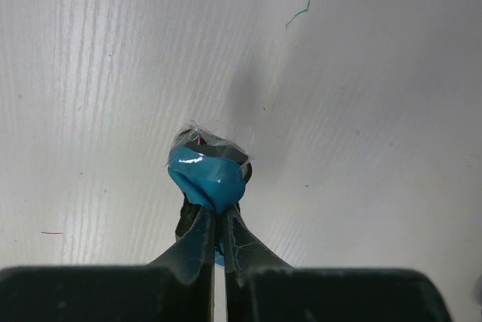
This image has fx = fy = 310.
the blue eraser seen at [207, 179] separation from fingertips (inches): 1.1
